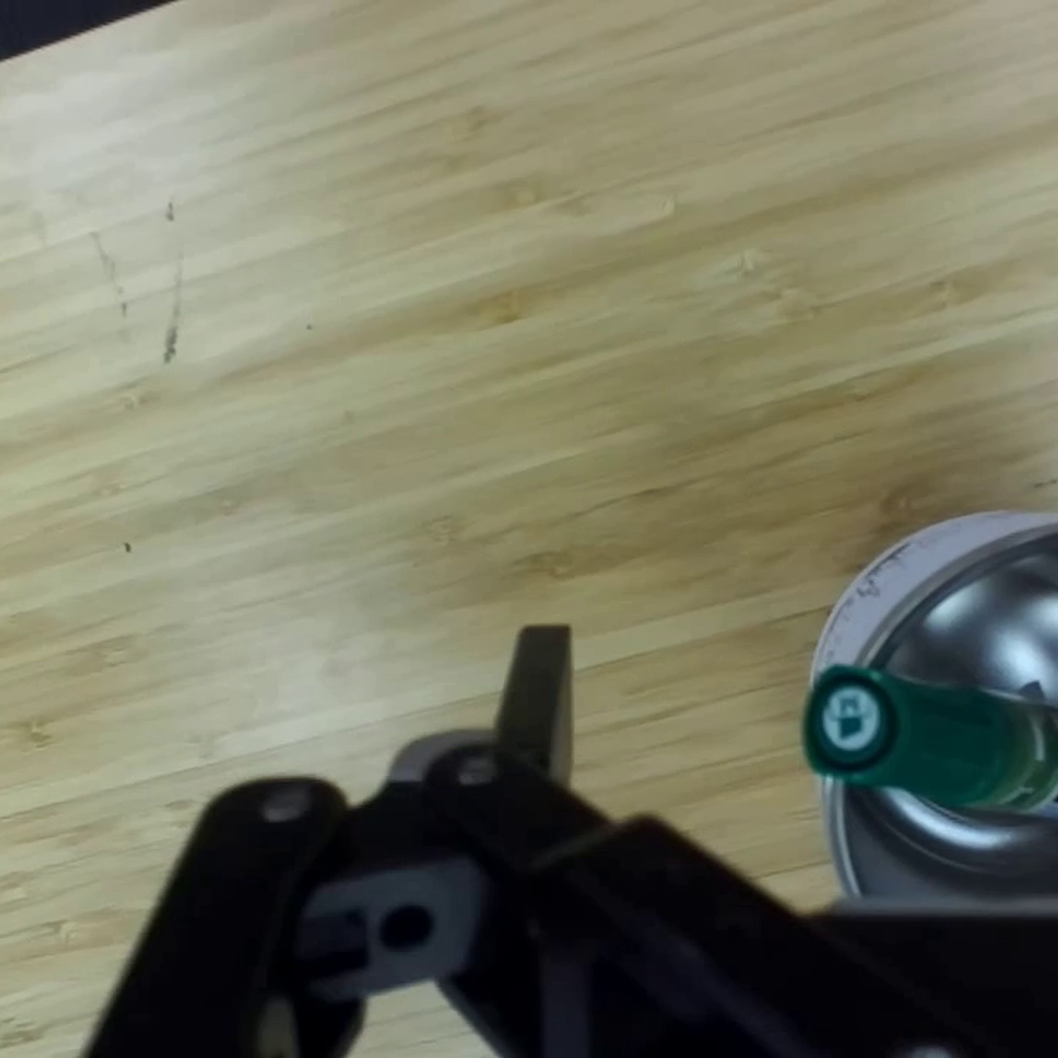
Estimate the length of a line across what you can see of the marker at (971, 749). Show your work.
Real size ≈ 1.8 cm
Edges: (960, 814), (983, 688)
Size in the image = √((983 - 960)² + (814 - 688)²) = 128 px
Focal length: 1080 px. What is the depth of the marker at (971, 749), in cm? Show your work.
Distance from the camera = focal length · real size / size in the image = 1080 · 1.8 / 128 = 15.2 cm
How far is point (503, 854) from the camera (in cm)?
10.1
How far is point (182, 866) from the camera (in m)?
0.10
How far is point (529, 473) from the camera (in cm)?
26.1
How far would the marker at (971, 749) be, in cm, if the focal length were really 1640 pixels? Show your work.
Distance from the camera = focal length · real size / size in the image = 1640 · 1.8 / 128 = 23.1 cm
